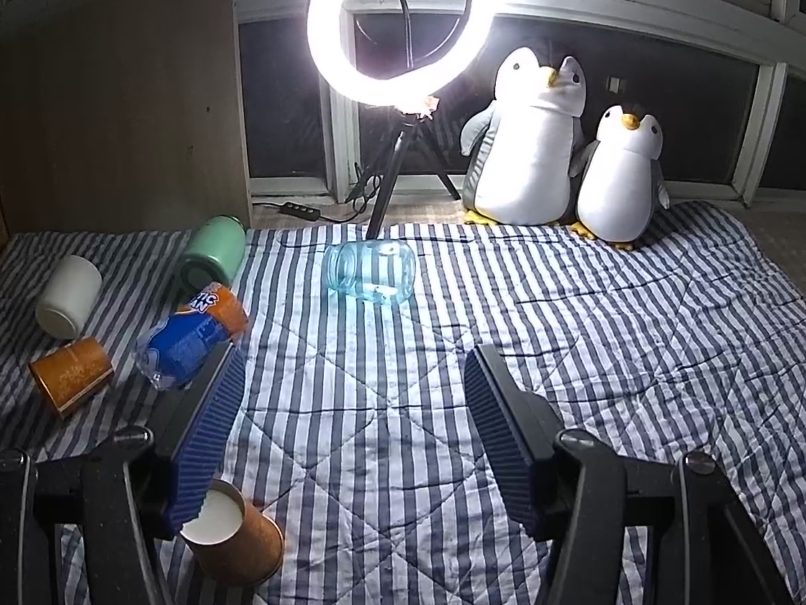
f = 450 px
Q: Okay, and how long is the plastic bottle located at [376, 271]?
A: ~11.1 centimetres
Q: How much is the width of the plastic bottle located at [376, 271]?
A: ~7.6 centimetres
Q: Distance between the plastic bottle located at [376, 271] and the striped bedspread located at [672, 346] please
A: ~38.1 centimetres
